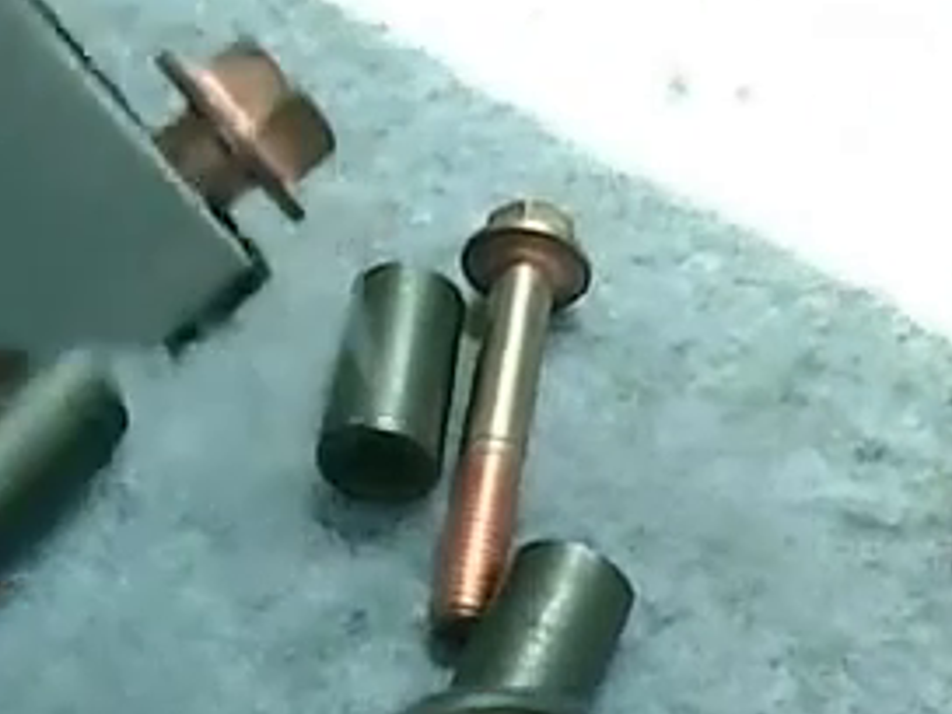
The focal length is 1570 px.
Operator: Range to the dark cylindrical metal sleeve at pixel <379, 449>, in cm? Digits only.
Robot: 22.1
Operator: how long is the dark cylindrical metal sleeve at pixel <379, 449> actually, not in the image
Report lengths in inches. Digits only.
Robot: 1.4
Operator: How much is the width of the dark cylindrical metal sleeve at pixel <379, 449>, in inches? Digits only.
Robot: 0.7
